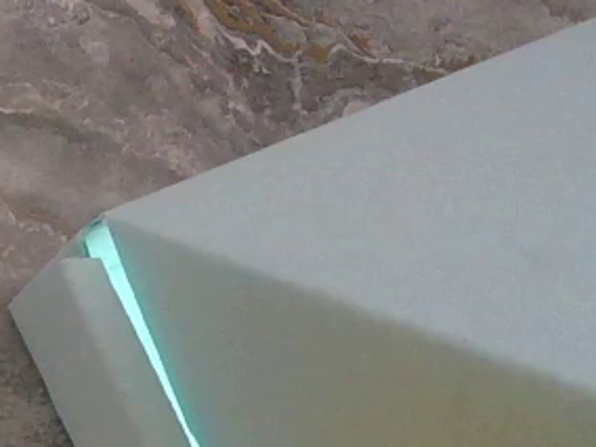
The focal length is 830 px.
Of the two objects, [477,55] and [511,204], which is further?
[477,55]

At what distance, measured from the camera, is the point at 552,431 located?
68 mm

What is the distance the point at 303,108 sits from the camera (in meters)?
0.198

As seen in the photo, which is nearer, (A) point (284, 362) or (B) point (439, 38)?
(A) point (284, 362)

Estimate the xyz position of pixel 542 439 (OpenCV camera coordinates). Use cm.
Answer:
(1.9, 1.7, 6.9)

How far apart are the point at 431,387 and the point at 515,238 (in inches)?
0.84

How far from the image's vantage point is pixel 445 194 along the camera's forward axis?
102mm

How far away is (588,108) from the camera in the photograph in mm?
127

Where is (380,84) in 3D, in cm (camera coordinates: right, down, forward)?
(2.0, -3.5, 21.6)

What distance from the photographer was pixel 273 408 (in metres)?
0.096

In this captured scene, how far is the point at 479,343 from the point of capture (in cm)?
7.3

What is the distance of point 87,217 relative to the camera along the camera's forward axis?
0.157 metres

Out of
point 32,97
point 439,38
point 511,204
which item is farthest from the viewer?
point 439,38

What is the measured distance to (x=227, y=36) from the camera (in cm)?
19.1

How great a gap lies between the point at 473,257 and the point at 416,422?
18 millimetres

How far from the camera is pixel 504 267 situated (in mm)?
84

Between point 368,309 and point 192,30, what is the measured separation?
0.121 m

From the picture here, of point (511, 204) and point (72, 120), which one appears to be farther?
point (72, 120)

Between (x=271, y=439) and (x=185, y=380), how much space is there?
0.68 inches

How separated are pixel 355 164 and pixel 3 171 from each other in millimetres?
72

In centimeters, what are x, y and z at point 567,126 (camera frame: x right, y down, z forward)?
(3.6, -1.3, 12.0)

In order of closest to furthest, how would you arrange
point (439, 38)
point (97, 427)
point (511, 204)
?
point (511, 204), point (97, 427), point (439, 38)

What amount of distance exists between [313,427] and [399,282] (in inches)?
0.78
